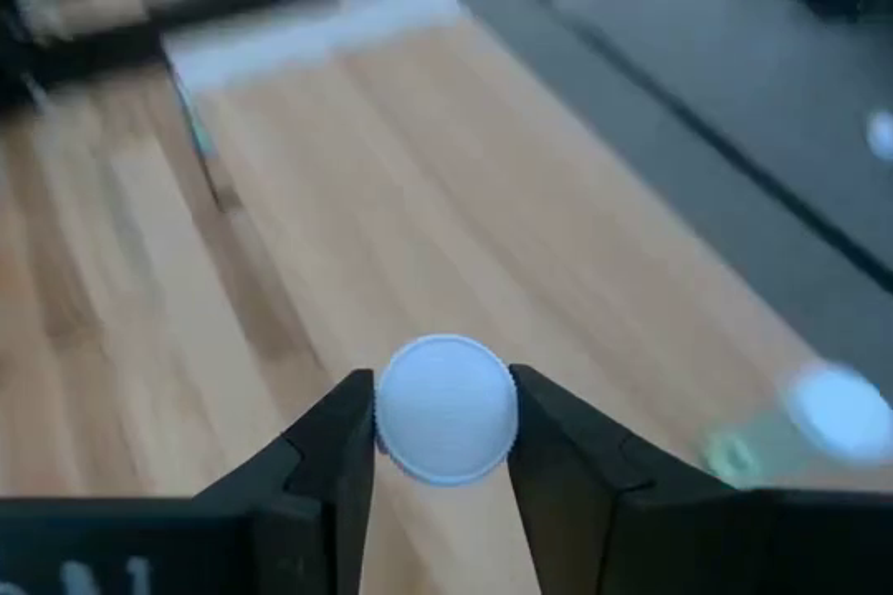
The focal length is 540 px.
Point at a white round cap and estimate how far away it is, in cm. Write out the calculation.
Position in the image: (842, 414)
Edges: (816, 447), (876, 387)
Size in pixels = sqrt((876 - 816)^2 + (447 - 387)^2) = 85 px
True size ≈ 2.6 cm
Distance = focal length * true size / size in pixels = 540 * 2.6 / 85 = 16.5 cm
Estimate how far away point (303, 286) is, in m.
0.25
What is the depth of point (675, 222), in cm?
27.6
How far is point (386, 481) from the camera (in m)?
0.21
